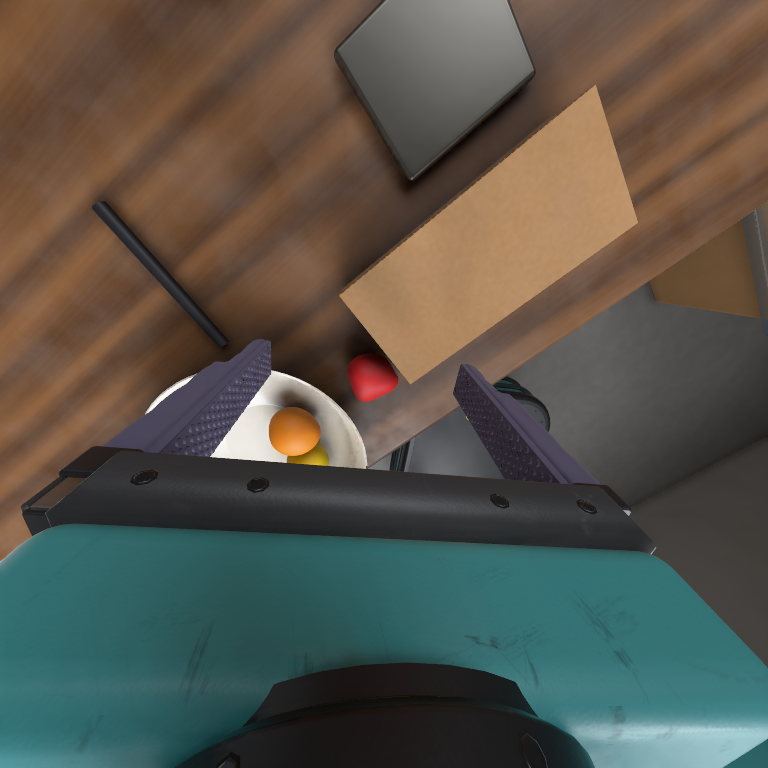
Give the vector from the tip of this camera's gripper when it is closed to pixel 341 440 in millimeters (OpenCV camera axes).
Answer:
(-36, 74, 129)

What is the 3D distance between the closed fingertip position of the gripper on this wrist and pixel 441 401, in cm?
16.2

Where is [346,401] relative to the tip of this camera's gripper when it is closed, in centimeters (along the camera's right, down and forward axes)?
(-3.1, 3.0, 12.9)

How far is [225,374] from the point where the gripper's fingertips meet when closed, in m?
0.093

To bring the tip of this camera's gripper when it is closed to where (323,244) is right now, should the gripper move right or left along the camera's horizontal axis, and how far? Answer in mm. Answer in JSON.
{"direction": "left", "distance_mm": 43}

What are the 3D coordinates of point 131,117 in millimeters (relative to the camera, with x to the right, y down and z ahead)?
(-193, -204, 228)

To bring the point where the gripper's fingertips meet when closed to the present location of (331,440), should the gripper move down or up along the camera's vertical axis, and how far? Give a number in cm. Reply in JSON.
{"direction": "down", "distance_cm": 7.5}

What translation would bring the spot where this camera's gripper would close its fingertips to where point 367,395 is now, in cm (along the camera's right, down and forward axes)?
(-0.4, 2.2, 8.2)

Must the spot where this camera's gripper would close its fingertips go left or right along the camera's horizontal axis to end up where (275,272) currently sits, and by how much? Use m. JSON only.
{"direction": "left", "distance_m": 0.090}

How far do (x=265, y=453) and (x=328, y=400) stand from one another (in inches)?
4.88

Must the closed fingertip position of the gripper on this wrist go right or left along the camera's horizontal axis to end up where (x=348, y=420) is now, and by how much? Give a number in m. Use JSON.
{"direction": "left", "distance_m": 0.022}

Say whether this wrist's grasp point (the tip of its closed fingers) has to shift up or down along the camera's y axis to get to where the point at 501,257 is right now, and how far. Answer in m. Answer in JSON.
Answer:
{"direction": "up", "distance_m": 0.089}

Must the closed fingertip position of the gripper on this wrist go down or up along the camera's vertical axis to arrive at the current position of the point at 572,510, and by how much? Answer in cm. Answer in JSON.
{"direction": "down", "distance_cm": 4.3}

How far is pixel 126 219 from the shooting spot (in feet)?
0.833

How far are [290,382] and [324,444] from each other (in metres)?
0.087

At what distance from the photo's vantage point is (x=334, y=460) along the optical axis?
34.9 cm

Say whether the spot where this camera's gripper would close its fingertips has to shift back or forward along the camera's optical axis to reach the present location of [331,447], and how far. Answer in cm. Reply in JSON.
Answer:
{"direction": "forward", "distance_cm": 13.6}

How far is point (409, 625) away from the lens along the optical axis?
0.046m

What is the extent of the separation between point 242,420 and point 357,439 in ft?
0.438

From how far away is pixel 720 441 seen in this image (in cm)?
143.4
